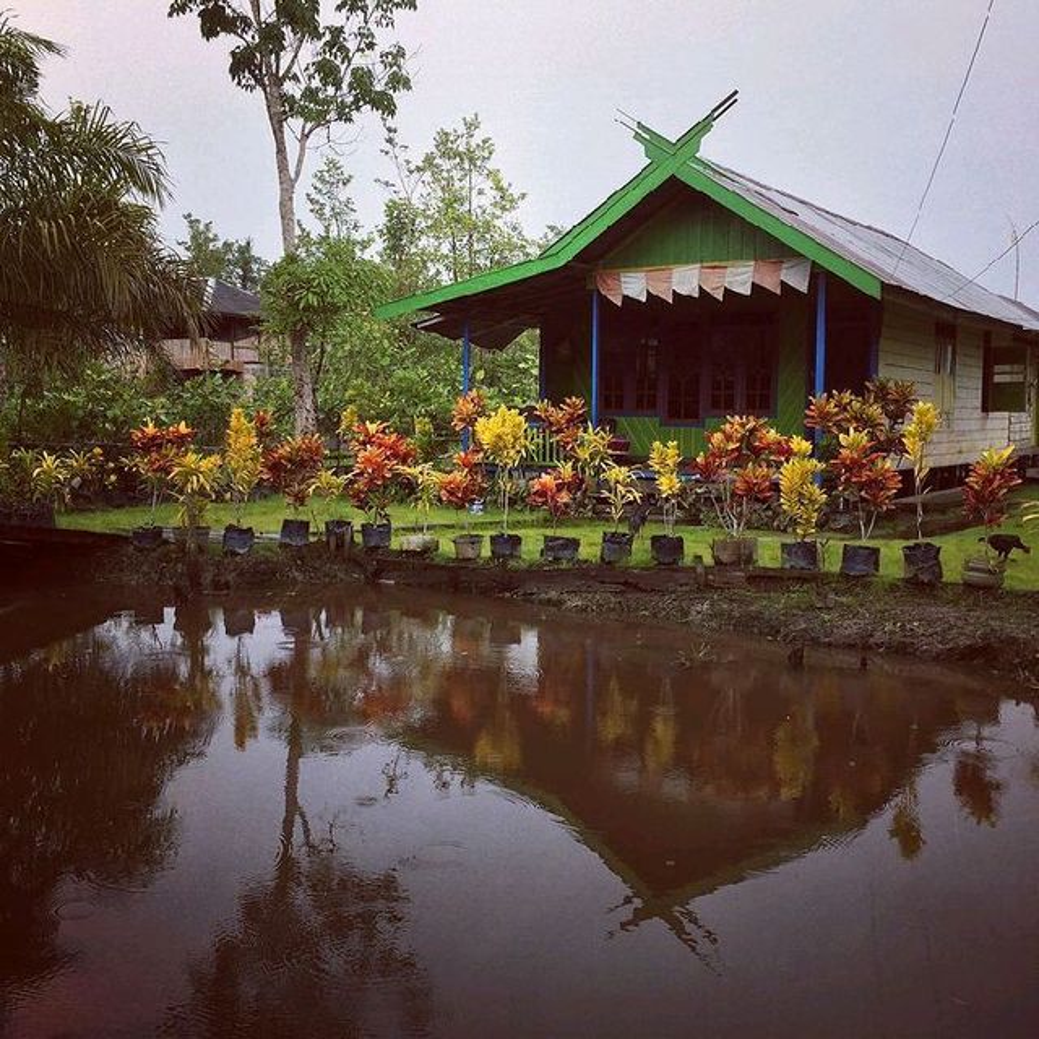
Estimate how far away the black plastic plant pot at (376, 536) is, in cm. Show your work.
Edges: (361, 536), (392, 536)
True size ~ 31.4 cm
Size in the image = 392 - 361 = 31 px
Focal length ~ 1090 px
Depth = focal length * true size / size in the image = 1090 * 31.4 / 31 = 1104.1 cm
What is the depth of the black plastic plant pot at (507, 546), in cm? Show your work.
Edges: (489, 546), (521, 546)
True size ~ 30.9 cm
Size in the image = 521 - 489 = 32 px
Depth = focal length * true size / size in the image = 1090 * 30.9 / 32 = 1052.5 cm
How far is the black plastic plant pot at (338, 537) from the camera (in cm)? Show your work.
Edges: (338, 519), (338, 550)
True size ~ 32.3 cm
Size in the image = 550 - 519 = 31 px
Depth = focal length * true size / size in the image = 1090 * 32.3 / 31 = 1135.7 cm
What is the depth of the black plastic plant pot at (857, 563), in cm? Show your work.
Edges: (841, 561), (880, 560)
True size ~ 31.6 cm
Size in the image = sqrt((880 - 841)**2 + (561 - 560)**2) = 39 px
Depth = focal length * true size / size in the image = 1090 * 31.6 / 39 = 883.2 cm
